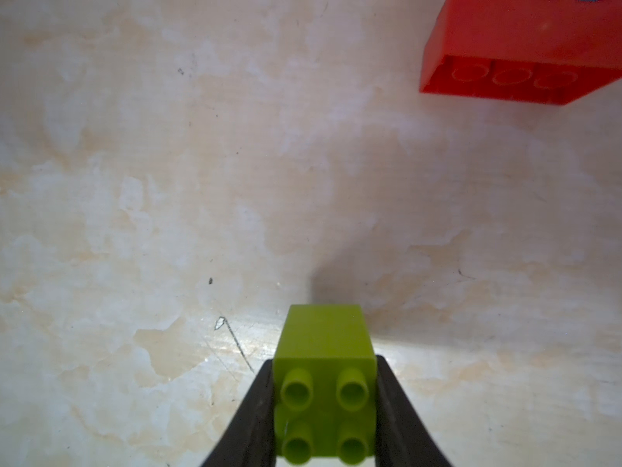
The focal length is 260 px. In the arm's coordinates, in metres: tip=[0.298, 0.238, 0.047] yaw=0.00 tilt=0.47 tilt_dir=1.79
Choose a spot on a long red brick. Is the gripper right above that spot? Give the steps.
Long red brick: at (536, 44)
Going straight down, the gripper lands at: (327, 373)
Gap right in the picture ≈ 0.072 m
Gap up in the picture ≈ 0.110 m
Picture right, in the arm's axes = (cos(yaw), sin(yaw)) = (cos(0.00), sin(0.00)) = (1.000, 0.000)
Picture up, in the arm's axes = (-sin(yaw), cos(yaw)) = (0.000, 1.000)
Move = gap right × picture right + gap up × picture up = 0.072 × (1.000, 0.000) + 0.110 × (0.000, 1.000) = (0.072, 0.110) m
Goal = tip + move = (0.298, 0.238) + (0.072, 0.110) = (0.370, 0.348) m
Distance to move = √(0.072² + 0.110²) = 0.131 m
Lined up (within 0.02 m)? 0.131 ≥ 0.02, so no
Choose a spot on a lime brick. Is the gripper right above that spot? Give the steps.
Lime brick: at (325, 343)
Going straight down, the gripper lands at: (327, 373)
Gap right in the picture ≈ 0.000 m
Gap up in the picture ≈ 0.014 m
Picture right, in the arm's axes = (cos(yaw), sin(yaw)) = (cos(0.00), sin(0.00)) = (1.000, 0.000)
Picture up, in the arm's axes = (-sin(yaw), cos(yaw)) = (0.000, 1.000)
Move = gap right × picture right + gap up × picture up = 0.000 × (1.000, 0.000) + 0.014 × (0.000, 1.000) = (0.000, 0.014) m
Goal = tip + move = (0.298, 0.238) + (0.000, 0.014) = (0.298, 0.252) m
Distance to move = √(0.000² + 0.014²) = 0.014 m
Lined up (within 0.02 m)? 0.014 < 0.02, so yes
